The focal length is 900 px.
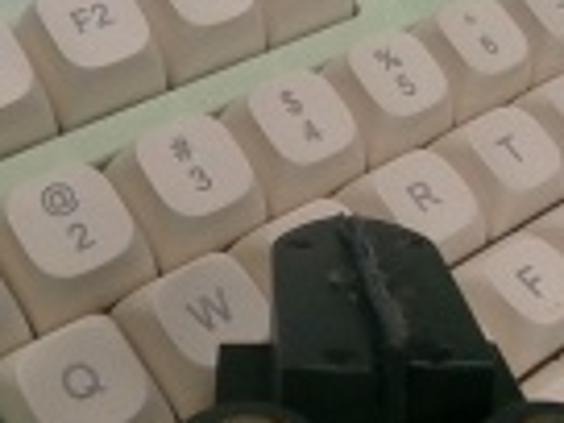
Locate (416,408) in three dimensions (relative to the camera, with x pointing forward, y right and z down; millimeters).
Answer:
(77, 12, 17)

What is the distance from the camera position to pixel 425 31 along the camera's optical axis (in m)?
0.149

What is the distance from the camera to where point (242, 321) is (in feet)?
0.363

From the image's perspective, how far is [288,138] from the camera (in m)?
0.128

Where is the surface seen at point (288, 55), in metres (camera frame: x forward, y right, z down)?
(0.145, 0.001, -0.024)

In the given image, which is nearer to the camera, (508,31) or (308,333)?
(308,333)

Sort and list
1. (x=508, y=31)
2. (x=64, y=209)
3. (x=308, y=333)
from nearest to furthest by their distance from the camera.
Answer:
(x=308, y=333)
(x=64, y=209)
(x=508, y=31)

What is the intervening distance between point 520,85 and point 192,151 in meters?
0.061

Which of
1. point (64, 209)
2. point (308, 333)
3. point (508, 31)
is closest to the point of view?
point (308, 333)

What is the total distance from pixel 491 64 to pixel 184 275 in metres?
0.064

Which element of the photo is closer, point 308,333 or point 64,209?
point 308,333

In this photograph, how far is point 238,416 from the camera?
75 mm

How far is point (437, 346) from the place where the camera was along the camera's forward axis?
0.079 meters

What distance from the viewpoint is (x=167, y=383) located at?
0.352 feet

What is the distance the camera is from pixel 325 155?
12.9cm

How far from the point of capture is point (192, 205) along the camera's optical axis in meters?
0.118

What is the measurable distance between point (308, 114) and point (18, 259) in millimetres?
47

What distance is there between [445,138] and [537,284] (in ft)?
0.089

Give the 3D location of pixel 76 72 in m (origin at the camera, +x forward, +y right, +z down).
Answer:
(0.125, -0.028, -0.019)

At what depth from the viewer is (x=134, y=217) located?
0.119 metres

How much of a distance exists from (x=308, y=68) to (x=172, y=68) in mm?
22

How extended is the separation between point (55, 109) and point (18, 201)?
0.021m
